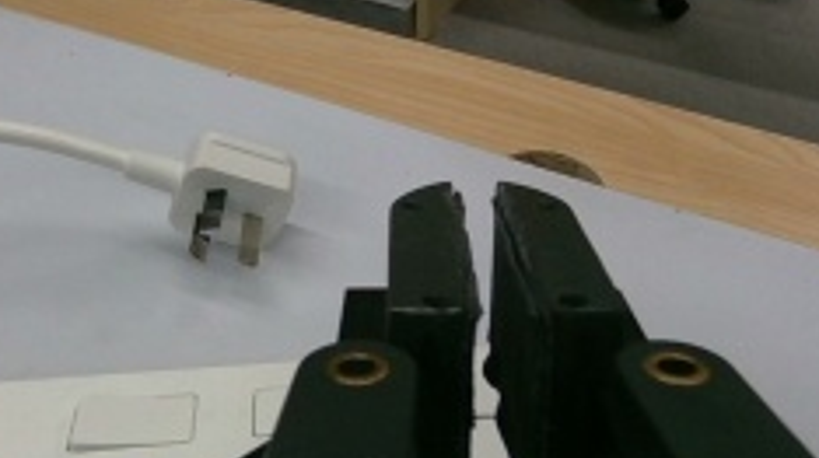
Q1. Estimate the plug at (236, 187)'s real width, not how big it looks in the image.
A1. 3.3 centimetres

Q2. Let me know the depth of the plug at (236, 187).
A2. 24.3 centimetres

